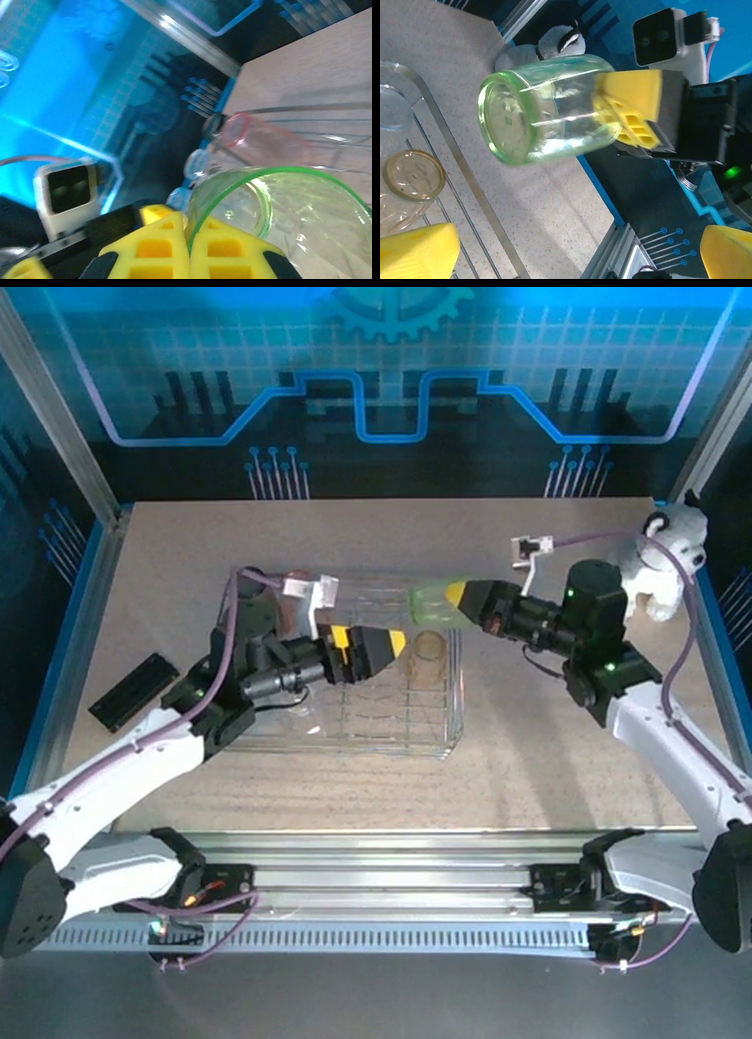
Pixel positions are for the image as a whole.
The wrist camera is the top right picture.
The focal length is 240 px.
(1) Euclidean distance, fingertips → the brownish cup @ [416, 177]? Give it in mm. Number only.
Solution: 209
